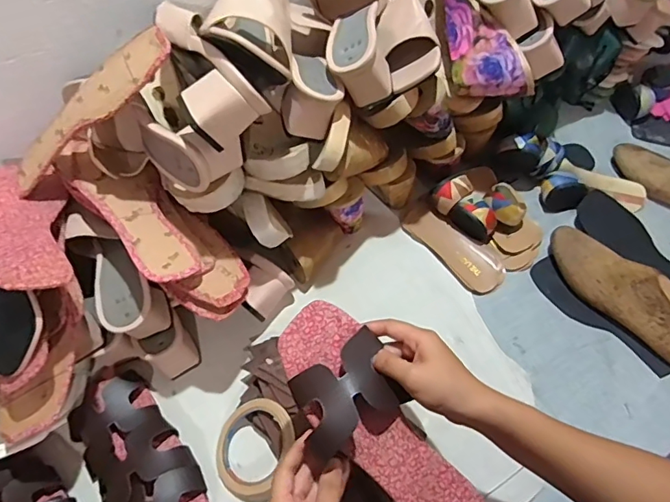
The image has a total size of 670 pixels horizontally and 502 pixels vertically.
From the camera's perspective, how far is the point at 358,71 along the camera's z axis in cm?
51.5

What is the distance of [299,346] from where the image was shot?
0.448m

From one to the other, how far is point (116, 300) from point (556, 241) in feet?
1.806

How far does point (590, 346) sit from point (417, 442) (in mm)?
302

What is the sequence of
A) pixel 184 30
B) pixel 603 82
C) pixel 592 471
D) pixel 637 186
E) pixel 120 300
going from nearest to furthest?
pixel 592 471
pixel 184 30
pixel 120 300
pixel 637 186
pixel 603 82

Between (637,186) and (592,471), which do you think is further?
(637,186)

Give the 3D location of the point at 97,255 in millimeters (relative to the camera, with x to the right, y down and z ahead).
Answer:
(-268, 6, 606)

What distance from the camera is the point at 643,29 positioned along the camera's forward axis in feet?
2.370

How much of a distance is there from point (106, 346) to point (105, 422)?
0.275 ft

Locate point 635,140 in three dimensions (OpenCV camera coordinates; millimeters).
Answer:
(501, -184, 772)

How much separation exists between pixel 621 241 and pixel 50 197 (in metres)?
0.731

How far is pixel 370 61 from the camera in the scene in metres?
0.510

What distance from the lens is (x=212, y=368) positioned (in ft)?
2.154

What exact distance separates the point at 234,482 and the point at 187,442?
7.3cm

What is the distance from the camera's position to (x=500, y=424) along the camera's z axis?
391 millimetres

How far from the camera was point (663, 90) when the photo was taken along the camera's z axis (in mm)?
779

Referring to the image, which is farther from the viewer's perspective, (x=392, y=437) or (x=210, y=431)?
(x=210, y=431)

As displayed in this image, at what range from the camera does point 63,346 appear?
0.529 m

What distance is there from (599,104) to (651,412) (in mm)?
520

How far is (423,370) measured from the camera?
1.341 ft

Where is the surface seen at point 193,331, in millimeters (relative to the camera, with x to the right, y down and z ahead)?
(-181, 106, 673)

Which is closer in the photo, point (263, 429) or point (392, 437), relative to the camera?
point (392, 437)

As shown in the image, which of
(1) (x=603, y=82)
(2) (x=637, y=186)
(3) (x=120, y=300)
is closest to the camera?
(3) (x=120, y=300)
